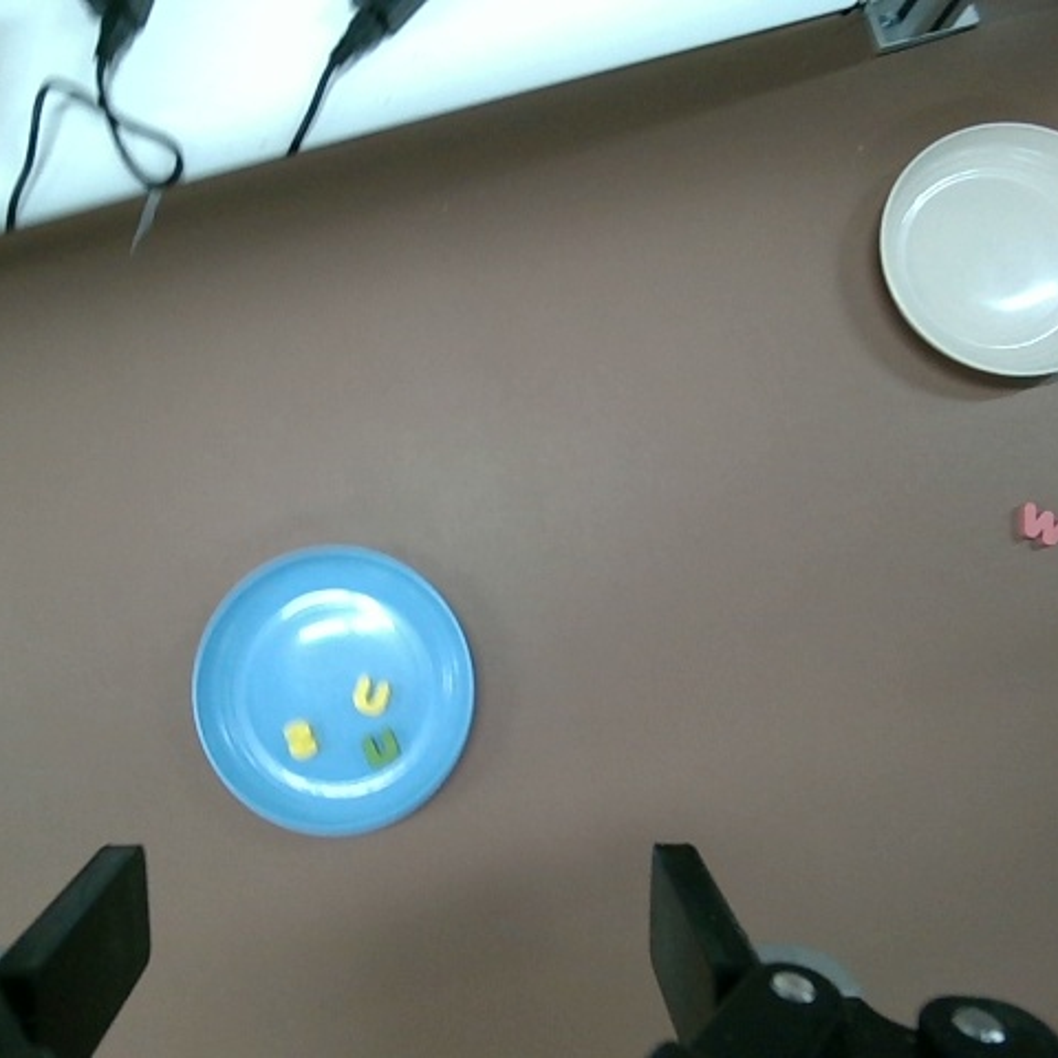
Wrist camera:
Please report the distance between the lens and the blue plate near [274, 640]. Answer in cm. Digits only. 62.1
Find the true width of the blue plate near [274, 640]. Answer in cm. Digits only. 19.8
